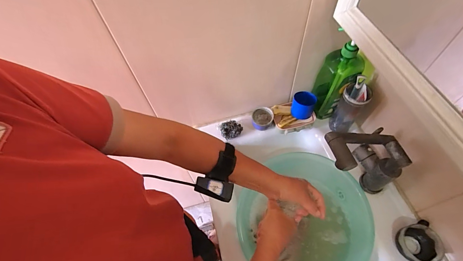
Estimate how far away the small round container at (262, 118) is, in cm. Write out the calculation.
Endpoints: (262, 106), (262, 130)
Real size: about 7.3 cm
Size in pixels = 130 - 106 = 24 px
Focal length: about 240 px
Distance from the camera = focal length * real size / size in pixels = 240 * 7.3 / 24 = 73.0 cm
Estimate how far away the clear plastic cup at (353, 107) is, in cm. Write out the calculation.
Endpoints: (367, 86), (344, 132)
Real size: about 13.7 cm
Size in pixels = sqrt((367 - 344)^2 + (132 - 86)^2) = 51 px
Distance from the camera = focal length * real size / size in pixels = 240 * 13.7 / 51 = 64.5 cm
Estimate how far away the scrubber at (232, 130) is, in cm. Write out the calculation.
Endpoints: (221, 134), (242, 127)
Real size: about 6.8 cm
Size in pixels = sqrt((242 - 221)^2 + (134 - 127)^2) = 22 px
Distance from the camera = focal length * real size / size in pixels = 240 * 6.8 / 22 = 74.2 cm
